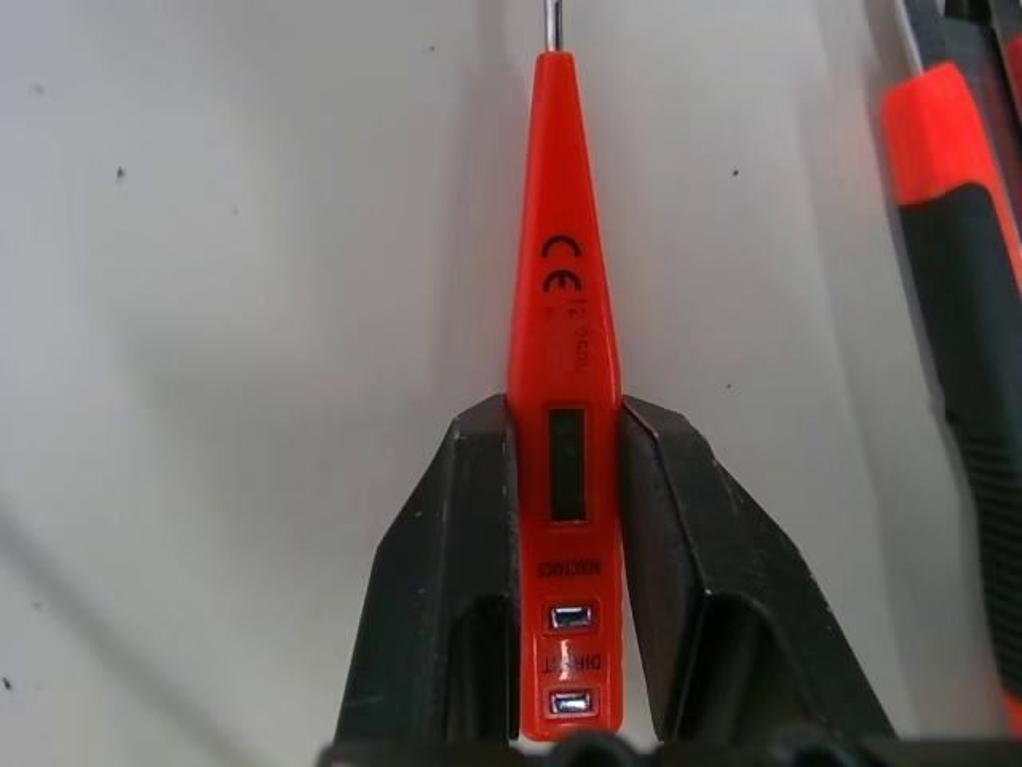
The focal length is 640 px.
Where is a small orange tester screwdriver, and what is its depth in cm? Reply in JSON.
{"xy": [562, 371], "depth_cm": 9.0}
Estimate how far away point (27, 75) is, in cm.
9.0
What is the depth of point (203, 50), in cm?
9.1
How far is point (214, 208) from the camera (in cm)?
9.4
